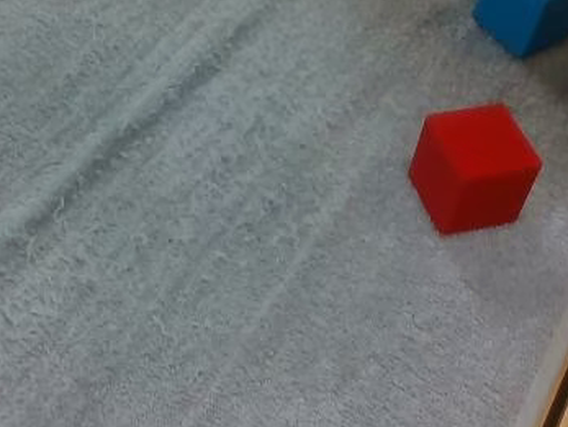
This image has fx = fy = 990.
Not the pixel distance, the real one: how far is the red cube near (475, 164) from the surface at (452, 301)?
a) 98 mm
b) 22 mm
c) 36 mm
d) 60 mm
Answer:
d
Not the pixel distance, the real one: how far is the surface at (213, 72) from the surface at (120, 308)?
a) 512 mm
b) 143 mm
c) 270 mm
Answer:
b
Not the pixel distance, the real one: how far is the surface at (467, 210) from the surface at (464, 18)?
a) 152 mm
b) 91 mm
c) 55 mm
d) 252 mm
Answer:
a
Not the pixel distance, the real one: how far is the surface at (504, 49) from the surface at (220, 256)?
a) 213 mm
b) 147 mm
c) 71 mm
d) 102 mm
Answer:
a
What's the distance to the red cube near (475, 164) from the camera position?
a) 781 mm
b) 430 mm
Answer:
b
